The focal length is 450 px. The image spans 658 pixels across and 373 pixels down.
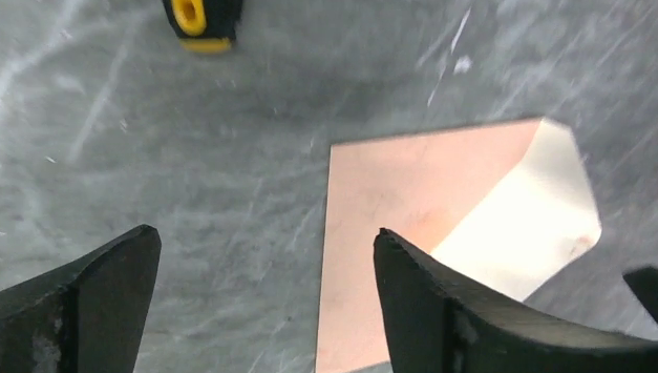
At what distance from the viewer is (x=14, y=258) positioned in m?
0.171

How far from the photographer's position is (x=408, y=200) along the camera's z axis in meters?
0.231

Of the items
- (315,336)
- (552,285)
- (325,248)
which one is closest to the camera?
(325,248)

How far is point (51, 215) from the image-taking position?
0.168 m

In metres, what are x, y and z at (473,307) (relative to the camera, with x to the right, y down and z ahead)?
(0.026, 0.022, 0.086)

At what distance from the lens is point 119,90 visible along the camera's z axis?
154 millimetres

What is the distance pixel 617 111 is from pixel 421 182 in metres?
0.119

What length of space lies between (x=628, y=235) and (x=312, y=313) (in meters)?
0.228

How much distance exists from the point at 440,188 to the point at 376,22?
0.094m

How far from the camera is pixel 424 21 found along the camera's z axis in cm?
18.5

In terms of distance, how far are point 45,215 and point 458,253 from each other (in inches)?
8.28

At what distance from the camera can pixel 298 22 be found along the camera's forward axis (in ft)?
0.545

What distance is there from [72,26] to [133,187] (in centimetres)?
6.4

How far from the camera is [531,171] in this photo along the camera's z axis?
0.253 m

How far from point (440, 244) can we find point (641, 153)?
0.445ft

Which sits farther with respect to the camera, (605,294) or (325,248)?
(605,294)

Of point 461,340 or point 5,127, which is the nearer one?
point 461,340

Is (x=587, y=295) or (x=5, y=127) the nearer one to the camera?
(x=5, y=127)

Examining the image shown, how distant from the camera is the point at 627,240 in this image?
1.079 ft

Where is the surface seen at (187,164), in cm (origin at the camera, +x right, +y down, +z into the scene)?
(-5.7, -0.9, 17.8)

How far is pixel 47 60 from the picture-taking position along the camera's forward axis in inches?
5.51

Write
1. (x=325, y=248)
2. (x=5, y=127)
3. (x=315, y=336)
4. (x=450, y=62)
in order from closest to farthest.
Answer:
(x=5, y=127)
(x=450, y=62)
(x=325, y=248)
(x=315, y=336)

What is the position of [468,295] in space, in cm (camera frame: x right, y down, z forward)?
(2.7, 2.1, 9.2)
